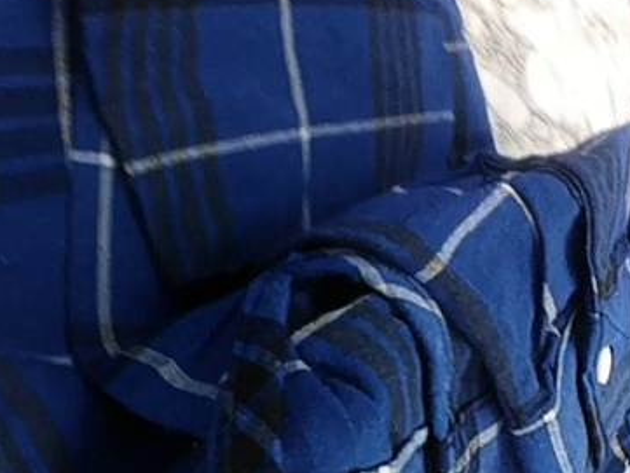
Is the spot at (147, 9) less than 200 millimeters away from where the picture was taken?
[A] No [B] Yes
B
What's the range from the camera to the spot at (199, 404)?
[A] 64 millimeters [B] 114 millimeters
B
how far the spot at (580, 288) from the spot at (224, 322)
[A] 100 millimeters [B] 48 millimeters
A
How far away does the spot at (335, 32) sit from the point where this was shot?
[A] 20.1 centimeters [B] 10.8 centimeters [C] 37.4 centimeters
A
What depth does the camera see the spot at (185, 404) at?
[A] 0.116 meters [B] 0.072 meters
A
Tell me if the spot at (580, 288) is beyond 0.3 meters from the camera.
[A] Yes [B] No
B
